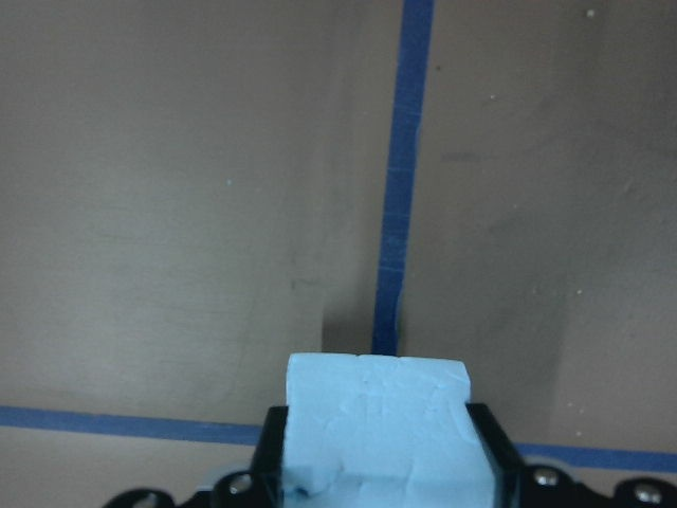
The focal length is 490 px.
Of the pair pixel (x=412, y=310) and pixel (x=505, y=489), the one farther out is pixel (x=412, y=310).
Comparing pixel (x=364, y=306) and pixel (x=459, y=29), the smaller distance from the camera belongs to pixel (x=459, y=29).
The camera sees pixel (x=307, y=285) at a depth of 18.6 cm.
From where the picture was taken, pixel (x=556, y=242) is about 17.9 cm away.
